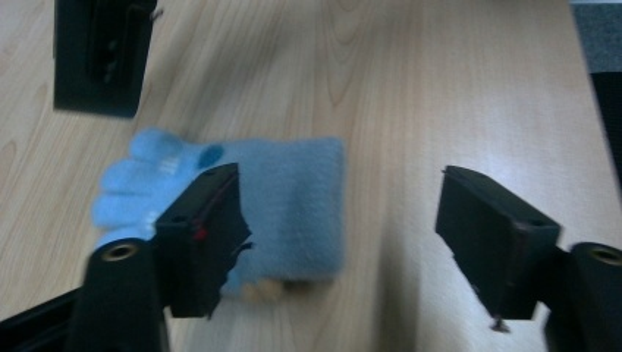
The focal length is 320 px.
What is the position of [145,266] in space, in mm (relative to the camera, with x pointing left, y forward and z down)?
(33, 64, 18)

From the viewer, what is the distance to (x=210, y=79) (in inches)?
8.09

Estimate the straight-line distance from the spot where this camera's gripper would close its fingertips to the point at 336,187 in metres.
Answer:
0.030

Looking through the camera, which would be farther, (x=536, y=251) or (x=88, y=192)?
(x=88, y=192)

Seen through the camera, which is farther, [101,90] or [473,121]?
[473,121]

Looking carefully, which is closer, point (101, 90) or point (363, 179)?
point (101, 90)

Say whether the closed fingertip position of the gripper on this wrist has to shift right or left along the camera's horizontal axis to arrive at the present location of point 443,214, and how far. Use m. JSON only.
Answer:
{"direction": "right", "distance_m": 0.031}

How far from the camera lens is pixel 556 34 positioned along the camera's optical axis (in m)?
0.172

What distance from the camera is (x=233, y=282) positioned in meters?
0.137

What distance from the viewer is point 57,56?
0.093 metres

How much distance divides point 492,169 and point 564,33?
0.312 ft

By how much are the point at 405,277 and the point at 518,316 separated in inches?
2.44

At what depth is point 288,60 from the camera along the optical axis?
0.200 metres

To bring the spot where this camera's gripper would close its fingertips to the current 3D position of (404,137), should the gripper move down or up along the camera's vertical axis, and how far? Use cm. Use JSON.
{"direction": "up", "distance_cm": 2.6}

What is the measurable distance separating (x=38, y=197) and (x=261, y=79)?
154 millimetres

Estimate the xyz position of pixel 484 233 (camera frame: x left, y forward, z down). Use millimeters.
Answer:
(-44, 79, 15)

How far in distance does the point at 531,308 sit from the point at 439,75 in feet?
0.441

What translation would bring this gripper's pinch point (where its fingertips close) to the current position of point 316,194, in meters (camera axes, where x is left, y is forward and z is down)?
(0.008, 0.025, 0.001)

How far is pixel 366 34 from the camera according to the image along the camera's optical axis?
7.76 inches

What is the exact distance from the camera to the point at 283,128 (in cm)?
17.9

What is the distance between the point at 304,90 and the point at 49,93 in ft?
0.634

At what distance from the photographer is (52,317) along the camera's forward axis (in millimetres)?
64

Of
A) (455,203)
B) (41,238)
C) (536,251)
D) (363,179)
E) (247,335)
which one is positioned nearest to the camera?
(536,251)

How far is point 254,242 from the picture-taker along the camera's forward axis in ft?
0.450

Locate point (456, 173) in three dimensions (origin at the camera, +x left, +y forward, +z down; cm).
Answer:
(-4.4, 9.4, -0.1)

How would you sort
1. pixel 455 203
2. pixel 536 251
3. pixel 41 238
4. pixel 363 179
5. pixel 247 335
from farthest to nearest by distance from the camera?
pixel 41 238 > pixel 363 179 > pixel 247 335 > pixel 455 203 > pixel 536 251

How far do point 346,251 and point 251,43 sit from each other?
0.151 metres
